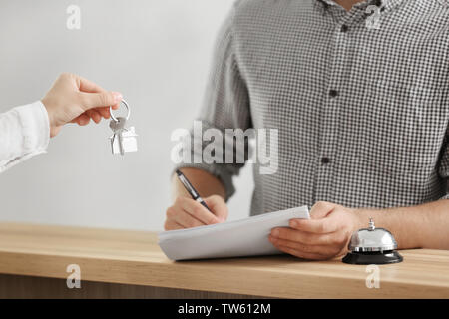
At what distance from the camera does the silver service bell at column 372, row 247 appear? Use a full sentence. The camera is separated from the silver service bell at column 372, row 247 by 1.354 m.
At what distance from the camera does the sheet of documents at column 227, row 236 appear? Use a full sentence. The camera is separated from the sheet of documents at column 227, row 236 by 1.350 m.
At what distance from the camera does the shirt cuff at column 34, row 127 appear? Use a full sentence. The camera is separated from the shirt cuff at column 34, row 127 by 1.377 m.
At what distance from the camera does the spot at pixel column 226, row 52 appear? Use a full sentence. The camera is separated from the spot at pixel column 226, row 52 by 2.052 m.
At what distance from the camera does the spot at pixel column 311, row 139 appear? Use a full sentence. The camera is separated from the spot at pixel column 311, row 139 by 1.873 m.
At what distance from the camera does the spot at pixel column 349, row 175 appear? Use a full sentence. The camera is separated from the spot at pixel column 349, row 175 by 1.835 m.
